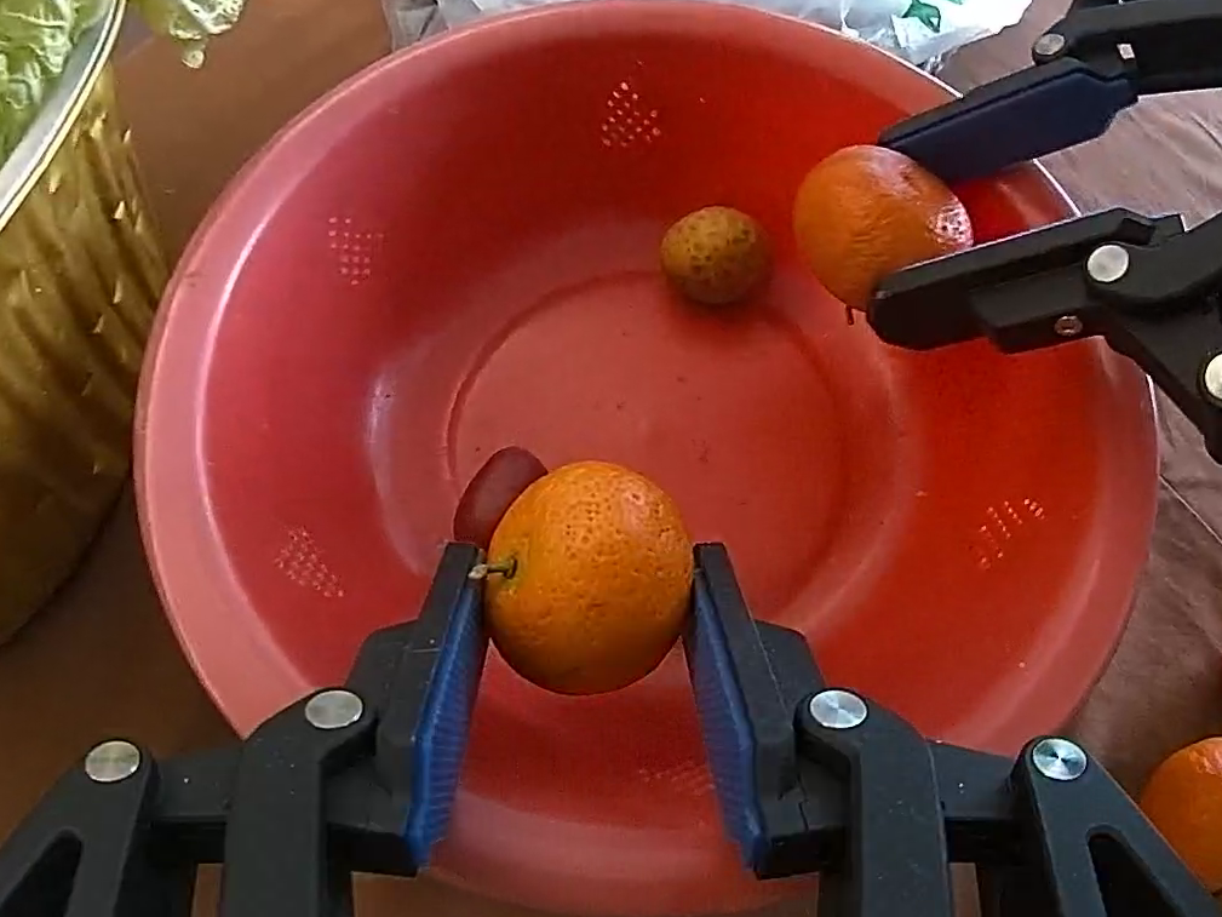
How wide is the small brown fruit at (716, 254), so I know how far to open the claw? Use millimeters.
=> Around 28 mm across.
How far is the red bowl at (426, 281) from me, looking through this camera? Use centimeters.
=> I'd estimate 18.4 cm.
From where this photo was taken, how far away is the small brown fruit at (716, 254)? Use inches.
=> About 7.1 in.
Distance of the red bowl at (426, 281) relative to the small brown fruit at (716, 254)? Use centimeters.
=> Close to 7.2 cm.
